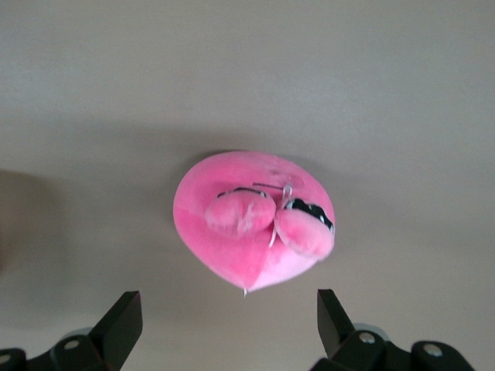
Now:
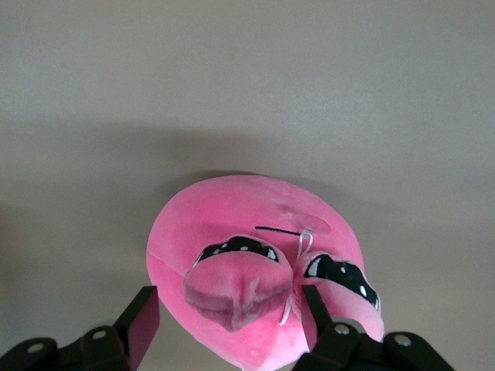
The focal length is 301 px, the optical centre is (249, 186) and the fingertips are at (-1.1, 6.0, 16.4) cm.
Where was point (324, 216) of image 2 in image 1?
[303, 178]
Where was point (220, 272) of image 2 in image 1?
[229, 201]
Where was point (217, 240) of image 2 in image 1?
[226, 190]
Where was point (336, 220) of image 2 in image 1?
[313, 183]
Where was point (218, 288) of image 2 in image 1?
[228, 210]
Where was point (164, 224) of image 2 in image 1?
[187, 184]
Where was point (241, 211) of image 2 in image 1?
[243, 173]
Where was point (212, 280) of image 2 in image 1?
[224, 206]
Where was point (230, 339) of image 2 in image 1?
[235, 260]
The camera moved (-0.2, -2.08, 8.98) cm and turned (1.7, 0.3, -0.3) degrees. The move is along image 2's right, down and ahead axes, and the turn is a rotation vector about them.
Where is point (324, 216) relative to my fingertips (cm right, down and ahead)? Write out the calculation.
In image 1: (303, 178)
Lens distortion: small
Without the rotation = (303, 178) rotated by (-1.7, -0.3, 0.3) degrees = (301, 187)
Disparity in y = 187 − 216 = -29 px
Pixels from centre = 187 − 186 = 1 px
Depth = (focal length × move down − pixels from centre × move ahead) / disparity = (301 × (-2.08) − 1 × 8.98) / (-29) = (-626.08 − 8.98) / (-29) = -635.06 / (-29) = 21.9 cm
Right of the camera = (x − centre x) × depth / focal length = (324 − 249) × 21.9 / 301 = 5.5 cm
Down from the camera = (y − centre y) × depth / focal length = (216 − 186) × 21.9 / 301 = 2.2 cm
From the fingertips = (right, down, depth) − fingertips = (5.5, 2.2, 21.9) − (-1.1, 6.0, 16.4) = (6.6, -3.8, 5.5) cm
Is that point where the fingertips would close? no
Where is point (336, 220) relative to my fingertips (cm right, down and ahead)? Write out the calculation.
In image 1: (313, 183)
Lens distortion: small
Without the rotation = (313, 183) rotated by (-1.7, -0.3, 0.3) degrees = (311, 192)
Disparity in y = 192 − 220 = -28 px
Pixels from centre = 192 − 186 = 6 px
Depth = (focal length × move down − pixels from centre × move ahead) / disparity = (301 × (-2.08) − 6 × 8.98) / (-28) = (-626.08 − 53.88) / (-28) = -679.96 / (-28) = 24.3 cm
Right of the camera = (x − centre x) × depth / focal length = (336 − 249) × 24.3 / 301 = 7.0 cm
Down from the camera = (y − centre y) × depth / focal length = (220 − 186) × 24.3 / 301 = 2.7 cm
From the fingertips = (right, down, depth) − fingertips = (7.0, 2.7, 24.3) − (-1.1, 6.0, 16.4) = (8.1, -3.3, 7.9) cm
Is that point where the fingertips would close? no
